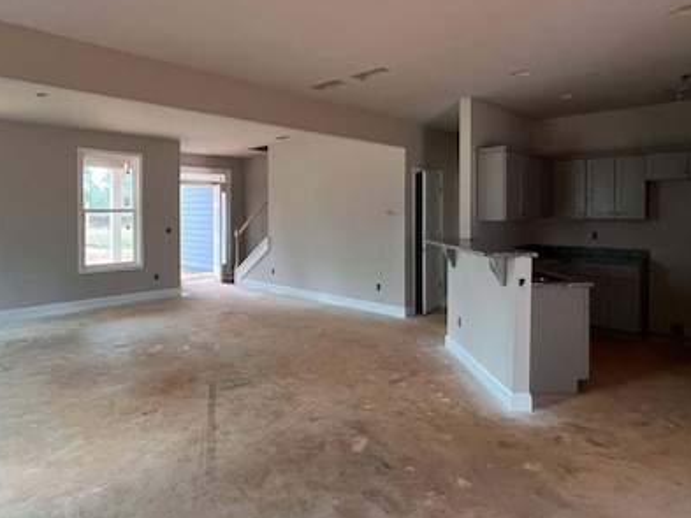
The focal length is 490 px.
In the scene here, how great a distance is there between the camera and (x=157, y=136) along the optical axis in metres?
7.40

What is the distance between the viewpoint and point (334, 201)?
7612 millimetres

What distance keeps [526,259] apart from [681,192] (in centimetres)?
337

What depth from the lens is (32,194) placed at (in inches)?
248

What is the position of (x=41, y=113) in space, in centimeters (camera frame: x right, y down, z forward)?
(-367, -176, 548)

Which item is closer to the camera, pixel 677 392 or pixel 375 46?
pixel 375 46

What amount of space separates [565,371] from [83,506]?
11.5ft

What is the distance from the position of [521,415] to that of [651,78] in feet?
11.0

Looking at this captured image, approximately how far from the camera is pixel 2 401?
12.0ft

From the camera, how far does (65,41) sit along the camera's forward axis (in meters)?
3.15

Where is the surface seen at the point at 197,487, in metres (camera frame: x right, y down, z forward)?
(-0.80, 1.20, 2.66)

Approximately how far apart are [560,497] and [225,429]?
6.51 ft

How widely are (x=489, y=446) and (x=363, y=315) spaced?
386 centimetres

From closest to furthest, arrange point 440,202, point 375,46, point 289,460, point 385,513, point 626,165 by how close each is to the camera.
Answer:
point 385,513
point 289,460
point 375,46
point 626,165
point 440,202

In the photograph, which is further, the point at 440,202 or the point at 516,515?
the point at 440,202

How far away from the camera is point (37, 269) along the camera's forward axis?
21.3 ft

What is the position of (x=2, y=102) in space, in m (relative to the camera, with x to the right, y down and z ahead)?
(-3.72, -1.69, 4.89)

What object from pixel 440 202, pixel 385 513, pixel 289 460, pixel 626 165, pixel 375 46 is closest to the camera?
pixel 385 513

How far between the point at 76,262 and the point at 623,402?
22.1 ft

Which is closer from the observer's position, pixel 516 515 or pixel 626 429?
pixel 516 515

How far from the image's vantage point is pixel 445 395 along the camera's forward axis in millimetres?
4071

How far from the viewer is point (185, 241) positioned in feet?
39.7

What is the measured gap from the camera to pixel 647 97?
5517 millimetres
